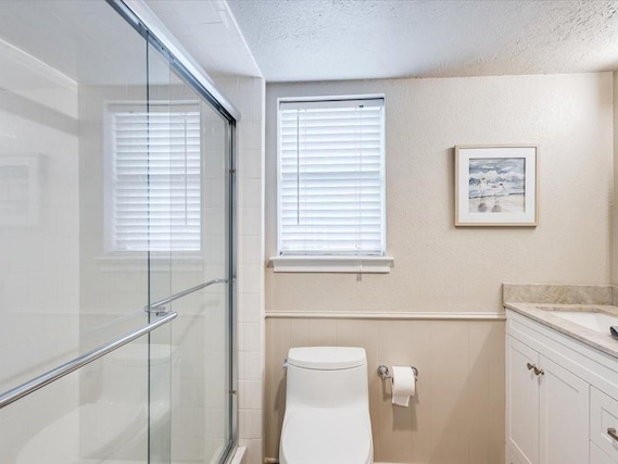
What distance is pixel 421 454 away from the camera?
71.2 inches

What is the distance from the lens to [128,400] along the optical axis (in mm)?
1208

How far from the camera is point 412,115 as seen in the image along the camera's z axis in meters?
1.83

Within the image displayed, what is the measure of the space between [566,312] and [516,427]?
2.14 feet

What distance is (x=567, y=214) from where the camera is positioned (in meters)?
1.73

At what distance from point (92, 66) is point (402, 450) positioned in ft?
7.73

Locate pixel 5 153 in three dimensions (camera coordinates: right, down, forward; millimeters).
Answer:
(-906, -235, 1007)

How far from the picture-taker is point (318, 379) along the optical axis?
65.4 inches

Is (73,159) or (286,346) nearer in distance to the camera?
(73,159)

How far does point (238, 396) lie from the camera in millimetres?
1822

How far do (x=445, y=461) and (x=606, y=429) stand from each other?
974 millimetres

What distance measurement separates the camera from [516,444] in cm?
164

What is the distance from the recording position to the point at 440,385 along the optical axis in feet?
5.94

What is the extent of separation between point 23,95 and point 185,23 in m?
0.64

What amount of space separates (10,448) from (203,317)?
735 millimetres

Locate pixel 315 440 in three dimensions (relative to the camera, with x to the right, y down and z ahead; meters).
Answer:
(0.03, 0.91, 1.42)

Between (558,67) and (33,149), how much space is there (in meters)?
2.40

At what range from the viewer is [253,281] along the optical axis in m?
1.82

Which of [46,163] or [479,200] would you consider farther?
[479,200]

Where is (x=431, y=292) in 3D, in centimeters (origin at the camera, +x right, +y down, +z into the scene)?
(71, 35, 183)

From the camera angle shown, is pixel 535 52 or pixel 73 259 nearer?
pixel 73 259
